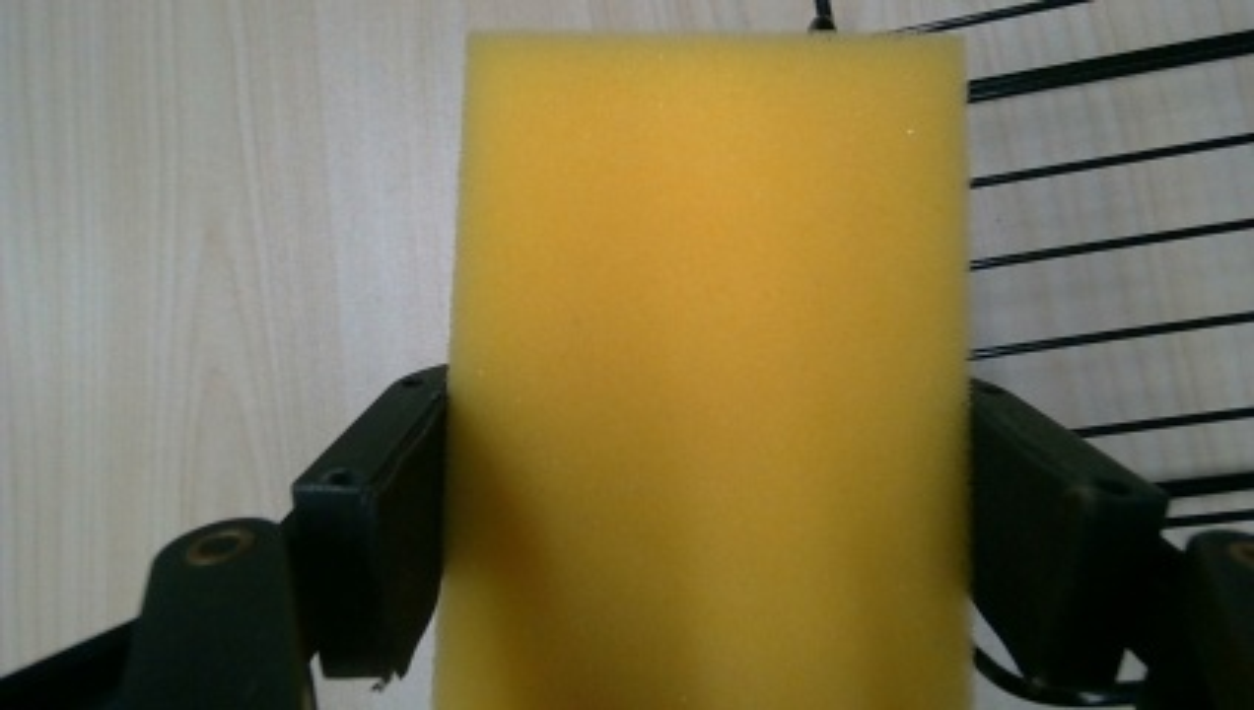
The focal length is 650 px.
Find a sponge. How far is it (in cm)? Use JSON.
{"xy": [708, 368], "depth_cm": 7.2}
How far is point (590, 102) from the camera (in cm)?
7.5
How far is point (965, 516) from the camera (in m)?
0.07
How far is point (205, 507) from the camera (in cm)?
17.8
